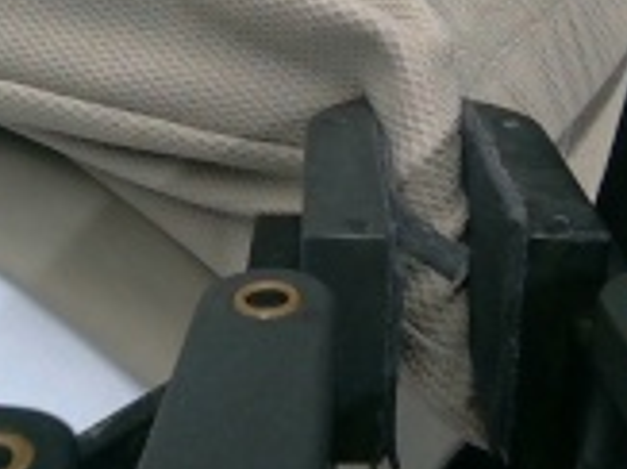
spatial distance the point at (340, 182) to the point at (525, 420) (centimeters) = 3
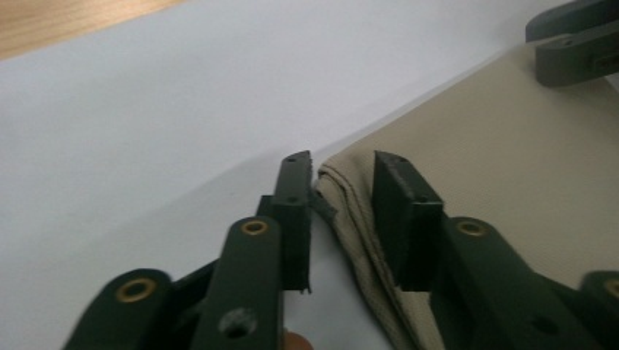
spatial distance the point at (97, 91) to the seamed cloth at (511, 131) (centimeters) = 17
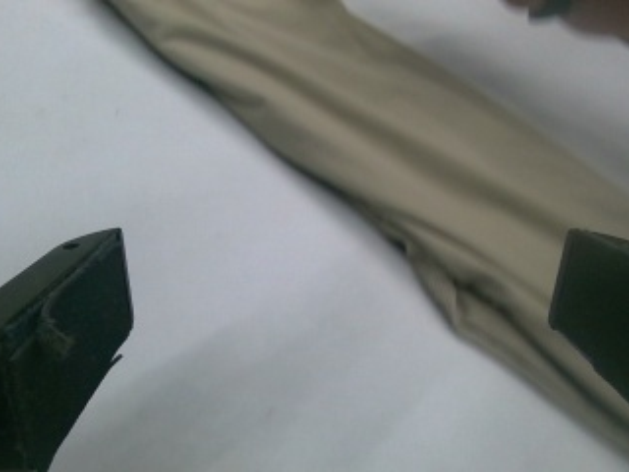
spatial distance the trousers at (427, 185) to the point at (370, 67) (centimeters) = 10
